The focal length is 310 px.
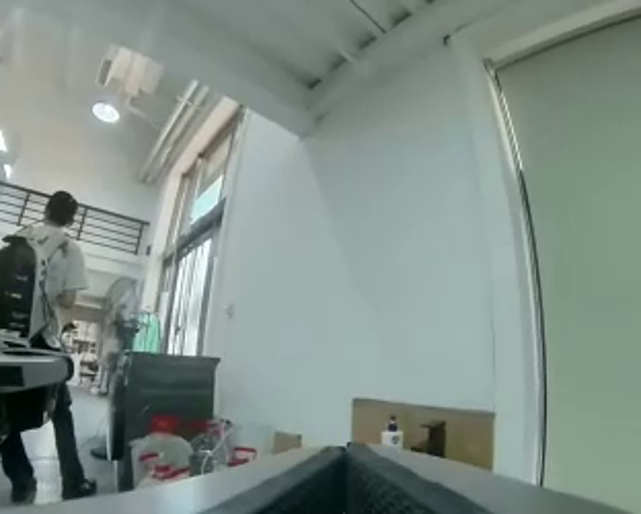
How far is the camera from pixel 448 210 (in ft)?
3.98

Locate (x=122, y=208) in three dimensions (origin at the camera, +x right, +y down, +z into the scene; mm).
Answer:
(-3867, -999, 5543)

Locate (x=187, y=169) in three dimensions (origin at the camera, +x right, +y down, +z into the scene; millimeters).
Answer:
(-2695, -1801, 6040)

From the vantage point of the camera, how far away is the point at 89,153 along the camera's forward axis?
5.12m

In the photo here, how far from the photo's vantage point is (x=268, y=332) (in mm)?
1955

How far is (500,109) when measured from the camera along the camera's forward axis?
4.133 feet

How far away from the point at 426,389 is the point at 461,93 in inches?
53.02

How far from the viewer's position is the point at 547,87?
3.813ft

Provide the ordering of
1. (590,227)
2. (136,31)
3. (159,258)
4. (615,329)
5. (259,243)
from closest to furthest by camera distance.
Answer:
(615,329) < (590,227) < (136,31) < (259,243) < (159,258)

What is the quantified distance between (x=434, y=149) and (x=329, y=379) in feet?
3.99

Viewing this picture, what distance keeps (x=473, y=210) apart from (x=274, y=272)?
135.5cm

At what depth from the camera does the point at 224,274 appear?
269.8 centimetres

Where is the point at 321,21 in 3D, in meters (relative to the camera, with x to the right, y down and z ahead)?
(-0.013, -1.433, 1.662)

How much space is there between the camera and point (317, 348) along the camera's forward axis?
156.6 cm

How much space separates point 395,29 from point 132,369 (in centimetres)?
239.7

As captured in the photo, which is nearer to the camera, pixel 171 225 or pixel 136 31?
pixel 136 31

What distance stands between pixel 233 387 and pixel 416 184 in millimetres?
1852

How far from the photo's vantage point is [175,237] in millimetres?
5422

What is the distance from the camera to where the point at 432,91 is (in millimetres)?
1456

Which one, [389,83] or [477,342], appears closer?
[477,342]

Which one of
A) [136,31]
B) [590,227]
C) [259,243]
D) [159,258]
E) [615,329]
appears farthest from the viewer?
[159,258]

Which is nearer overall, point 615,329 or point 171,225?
point 615,329

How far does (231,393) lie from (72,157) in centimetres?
564.2
